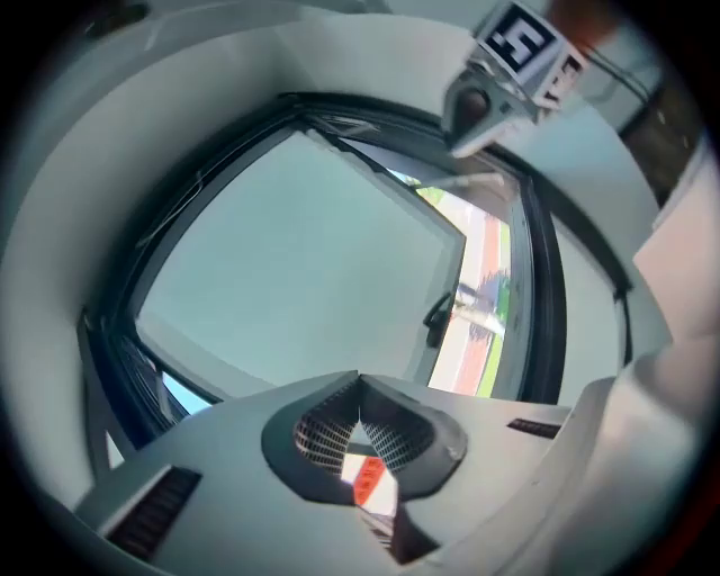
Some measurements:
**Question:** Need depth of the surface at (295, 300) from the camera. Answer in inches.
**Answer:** It's about 15.1 in away.

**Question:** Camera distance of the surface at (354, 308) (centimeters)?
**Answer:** That's 43.1 cm.

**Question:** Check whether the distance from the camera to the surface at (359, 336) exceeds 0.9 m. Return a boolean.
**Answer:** False

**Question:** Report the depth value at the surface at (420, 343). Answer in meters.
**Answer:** 0.479 m.

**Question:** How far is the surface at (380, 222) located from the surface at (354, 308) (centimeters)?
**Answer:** approx 28.0 cm

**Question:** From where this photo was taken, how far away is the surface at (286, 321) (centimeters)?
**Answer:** Its depth is about 36.8 cm.

